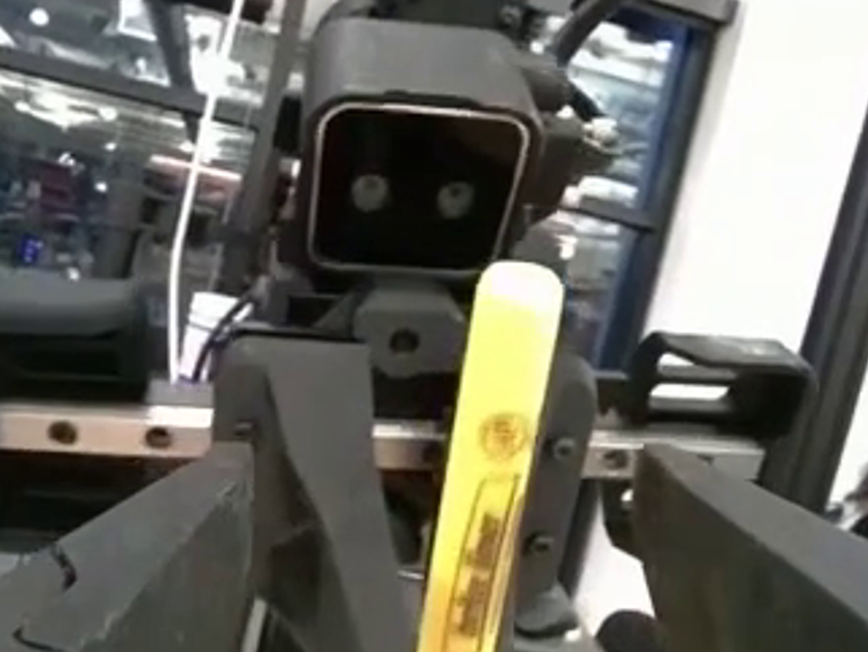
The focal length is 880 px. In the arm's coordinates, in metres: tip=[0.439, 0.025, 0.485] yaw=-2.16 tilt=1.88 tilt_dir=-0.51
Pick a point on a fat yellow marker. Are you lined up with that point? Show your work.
Fat yellow marker: pixel (517, 304)
Going straight down, the gripper lands at: (429, 478)
Gap right in the image ≈ 0.005 m
Gap up in the image ≈ -0.002 m
Image right, in the arm's axes = (cos(yaw), sin(yaw)) = (cos(-2.16), sin(-2.16)) = (-0.556, -0.831)
Image up, in the arm's axes = (-sin(yaw), cos(yaw)) = (0.831, -0.556)
Move = gap right × image right + gap up × image up = 0.005 × (-0.556, -0.831) + (-0.002) × (0.831, -0.556) = (-0.004, -0.003) m
Goal = tip + move = (0.439, 0.025) + (-0.004, -0.003) = (0.435, 0.022) m
Distance to move = √((-0.004)² + (-0.003)²) = 0.005 m
Lined up (within 0.02 m)? 0.005 < 0.02, so yes
